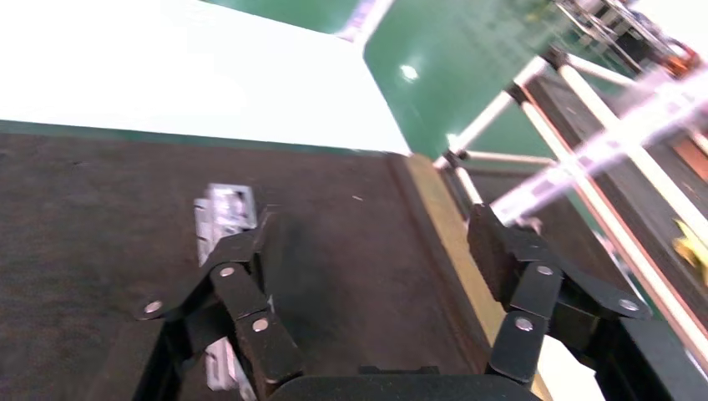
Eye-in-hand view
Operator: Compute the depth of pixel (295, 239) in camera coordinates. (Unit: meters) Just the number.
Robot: 0.276
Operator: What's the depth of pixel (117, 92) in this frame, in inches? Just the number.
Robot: 14.8
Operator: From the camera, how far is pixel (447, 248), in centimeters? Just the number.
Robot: 34.5
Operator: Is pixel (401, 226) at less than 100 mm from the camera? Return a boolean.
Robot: false
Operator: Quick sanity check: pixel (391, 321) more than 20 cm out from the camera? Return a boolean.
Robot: true
